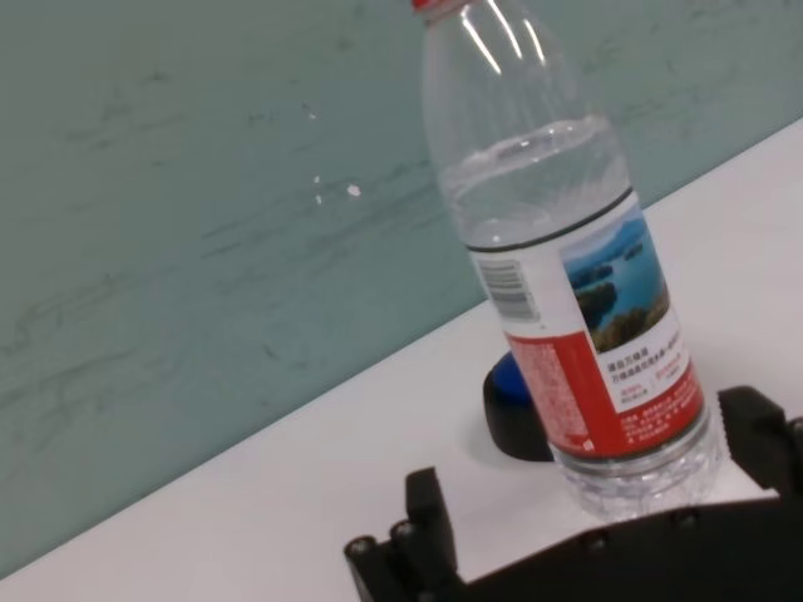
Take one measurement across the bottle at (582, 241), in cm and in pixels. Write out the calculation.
True size ≈ 6.0 cm
Opposite edges: (480, 276), (644, 220)
Apparent size = sqrt((644 - 480)^2 + (276 - 220)^2) = 173 px
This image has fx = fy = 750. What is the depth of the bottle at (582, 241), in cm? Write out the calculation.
Depth = focal length * true size / apparent size = 750 * 6.0 / 173 = 26.0 cm
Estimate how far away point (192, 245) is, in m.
0.501
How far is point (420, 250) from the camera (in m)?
0.569
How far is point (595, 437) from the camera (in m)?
0.279
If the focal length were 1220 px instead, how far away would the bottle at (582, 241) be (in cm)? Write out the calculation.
Depth = focal length * true size / apparent size = 1220 * 6.0 / 173 = 42.3 cm
